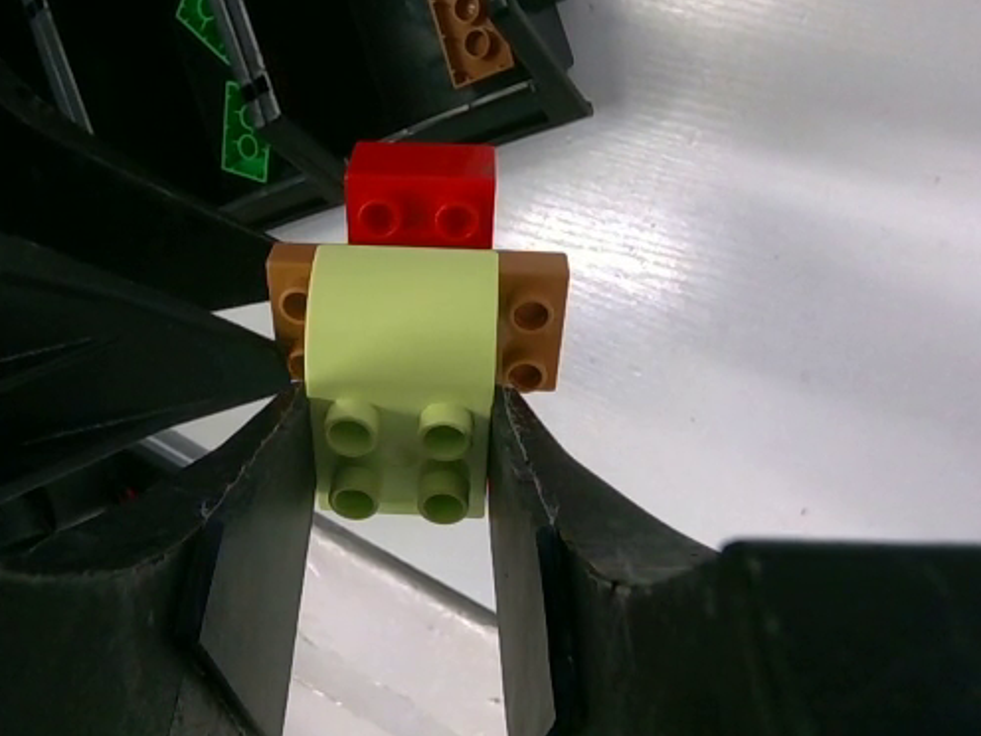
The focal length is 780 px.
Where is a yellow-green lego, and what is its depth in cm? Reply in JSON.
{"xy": [400, 319], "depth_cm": 13.2}
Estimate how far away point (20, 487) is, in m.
0.17
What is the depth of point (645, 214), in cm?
33.6
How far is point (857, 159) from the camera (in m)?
0.29
